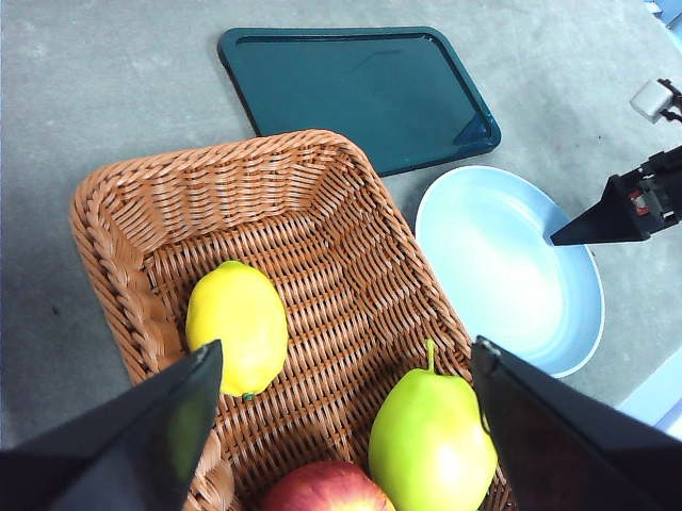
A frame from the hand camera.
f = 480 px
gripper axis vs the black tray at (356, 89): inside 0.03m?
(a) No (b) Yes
(a)

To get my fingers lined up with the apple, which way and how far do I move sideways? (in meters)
left by 0.012m

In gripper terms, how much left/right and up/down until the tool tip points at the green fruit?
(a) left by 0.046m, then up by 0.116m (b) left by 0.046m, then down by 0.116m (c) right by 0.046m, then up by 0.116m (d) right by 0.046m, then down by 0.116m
(d)

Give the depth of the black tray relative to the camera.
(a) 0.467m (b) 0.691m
(a)

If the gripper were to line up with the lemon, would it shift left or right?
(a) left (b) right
(a)

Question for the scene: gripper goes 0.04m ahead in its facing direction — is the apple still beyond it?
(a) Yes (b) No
(a)

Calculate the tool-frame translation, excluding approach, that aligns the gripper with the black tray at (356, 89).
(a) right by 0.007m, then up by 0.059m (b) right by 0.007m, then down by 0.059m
(a)

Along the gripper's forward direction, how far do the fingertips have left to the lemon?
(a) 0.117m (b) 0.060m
(a)

